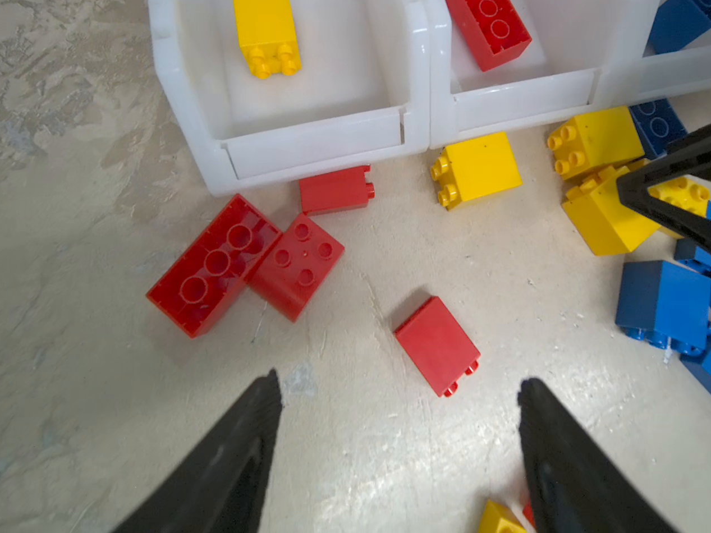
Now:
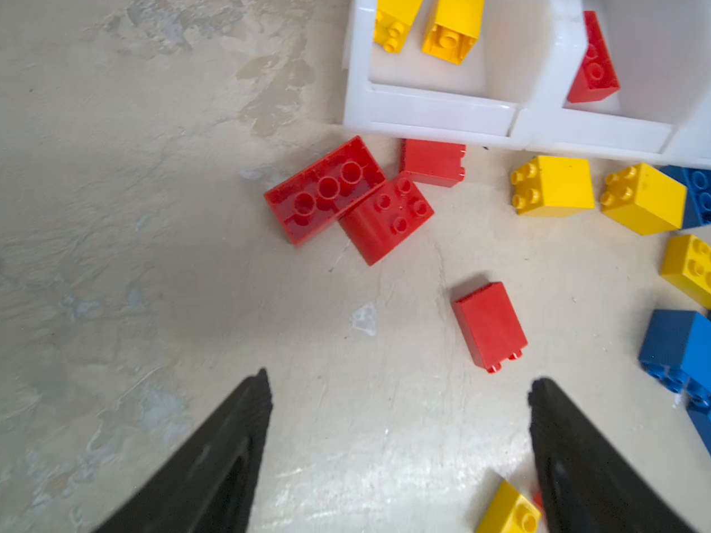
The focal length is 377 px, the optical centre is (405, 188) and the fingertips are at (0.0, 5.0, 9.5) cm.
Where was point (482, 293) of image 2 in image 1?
[419, 315]
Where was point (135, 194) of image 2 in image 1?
[24, 331]
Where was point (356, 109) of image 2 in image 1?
[213, 174]
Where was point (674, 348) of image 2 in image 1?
[647, 308]
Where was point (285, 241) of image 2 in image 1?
[185, 333]
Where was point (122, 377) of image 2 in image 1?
[57, 524]
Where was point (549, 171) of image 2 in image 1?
[461, 161]
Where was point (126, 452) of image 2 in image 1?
out of view
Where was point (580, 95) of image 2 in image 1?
[488, 61]
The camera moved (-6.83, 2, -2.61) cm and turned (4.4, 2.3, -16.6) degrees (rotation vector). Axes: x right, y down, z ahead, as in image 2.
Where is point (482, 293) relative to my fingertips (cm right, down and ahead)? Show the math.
In image 1: (419, 315)
Lens distortion: small
Without the rotation = (419, 315) rotated by (-4.4, -2.3, 16.6) degrees = (362, 344)
Parallax in x = 362 - 482 = -120 px
Pixels from centre = 362 - 405 = -43 px
Depth = (focal length · move right - pixels from centre · move ahead) / parallax = (377 · (-6.83) - (-43) · (-2.61)) / (-120) = (-2574.91 - 112.23) / (-120) = -2687.14 / (-120) = 22.4 cm
Right of the camera ≈ 4.6 cm
Down from the camera ≈ 5.8 cm
Offset = (right, down, depth) - fingertips = (4.6, 5.8, 22.4) - (0.0, 5.0, 9.5) = (4.6, 0.8, 12.9) cm
Between the fingers? no
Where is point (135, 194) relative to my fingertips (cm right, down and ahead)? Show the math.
In image 1: (24, 331)
Lens distortion: small
Without the rotation = (24, 331) rotated by (-4.4, -2.3, 16.6) degrees = (-48, 245)
Parallax in x = -48 - 135 = -183 px
Pixels from centre = -48 - 405 = -453 px
Depth = (focal length · move right - pixels from centre · move ahead) / parallax = (377 · (-6.83) - (-453) · (-2.61)) / (-183) = (-2574.91 - 1182.33) / (-183) = -3757.24 / (-183) = 20.5 cm
Right of the camera = (x - centre x) · depth / focal length = (135 - 405) · 20.5 / 377 = -14.7 cm
Down from the camera = (y - centre y) · depth / focal length = (194 - 188) · 20.5 / 377 = 0.3 cm
Offset = (right, down, depth) - fingertips = (-14.7, 0.3, 20.5) - (0.0, 5.0, 9.5) = (-14.7, -4.7, 11.0) cm
Between the fingers? no
